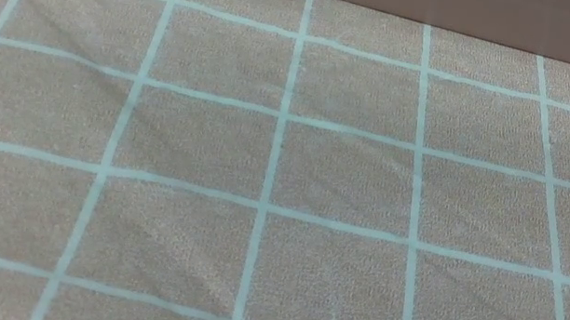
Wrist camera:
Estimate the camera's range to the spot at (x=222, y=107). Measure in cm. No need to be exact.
28
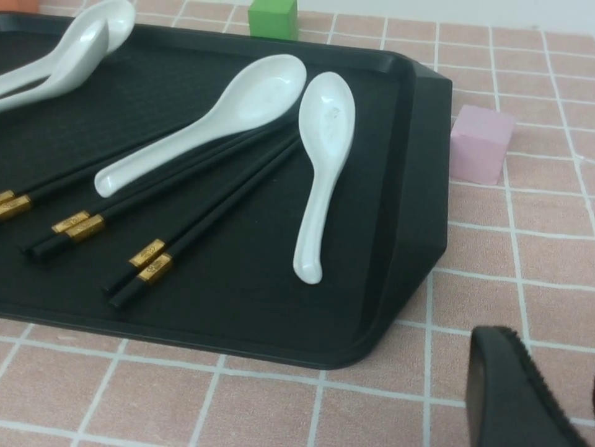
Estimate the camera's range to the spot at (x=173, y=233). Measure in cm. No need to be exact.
31
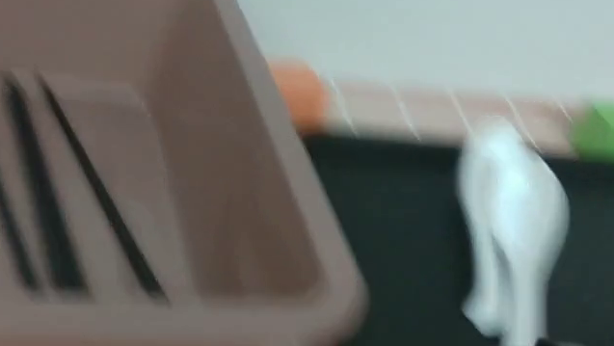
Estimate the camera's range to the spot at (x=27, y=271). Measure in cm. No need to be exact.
40
